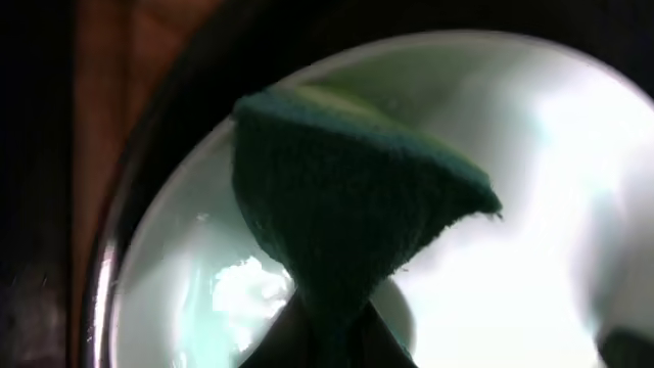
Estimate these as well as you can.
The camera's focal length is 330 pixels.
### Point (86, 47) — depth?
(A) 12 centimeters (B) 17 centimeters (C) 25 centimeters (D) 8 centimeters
(D)

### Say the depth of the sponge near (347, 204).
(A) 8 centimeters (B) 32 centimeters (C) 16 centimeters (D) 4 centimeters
(A)

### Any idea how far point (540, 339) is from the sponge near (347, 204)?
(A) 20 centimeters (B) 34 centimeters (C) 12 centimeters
(C)

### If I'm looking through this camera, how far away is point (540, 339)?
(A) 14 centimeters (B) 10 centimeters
(A)

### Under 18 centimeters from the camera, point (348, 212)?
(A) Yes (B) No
(A)

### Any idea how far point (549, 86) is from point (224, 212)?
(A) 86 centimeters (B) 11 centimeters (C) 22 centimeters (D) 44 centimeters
(B)

